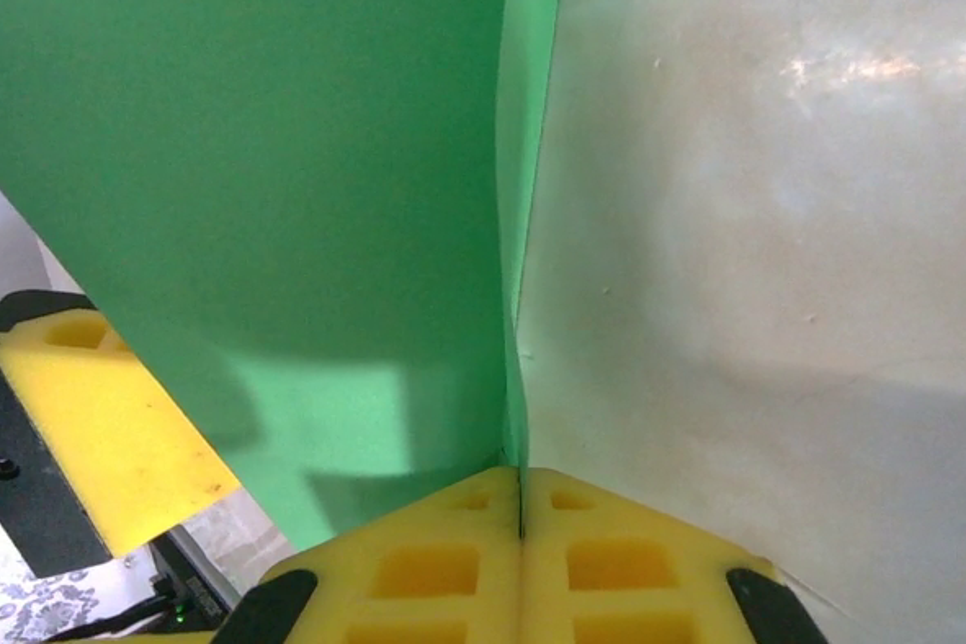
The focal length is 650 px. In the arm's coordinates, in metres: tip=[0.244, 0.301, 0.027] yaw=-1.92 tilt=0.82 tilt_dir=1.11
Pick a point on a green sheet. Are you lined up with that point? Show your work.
Green sheet: pixel (245, 54)
Spot straight below the gripper: (595, 448)
Offset right in the picture: about -0.059 m
Offset up in the picture: about 0.059 m
Picture right, in the arm's axes = (cos(yaw), sin(yaw)) = (cos(-1.92), sin(-1.92)) = (-0.342, -0.940)
Picture up, in the arm's axes = (-sin(yaw), cos(yaw)) = (0.940, -0.342)
Move = offset right * picture right + offset up * picture up = -0.059 * (-0.342, -0.940) + 0.059 * (0.940, -0.342) = (0.076, 0.035) m
Target = tip + move = (0.244, 0.301) + (0.076, 0.035) = (0.320, 0.336) m
Length of the move = sqrt(0.076^2 + 0.035^2) = 0.084 m
Lined up (within 0.02 m)? 0.084 >= 0.02, so no
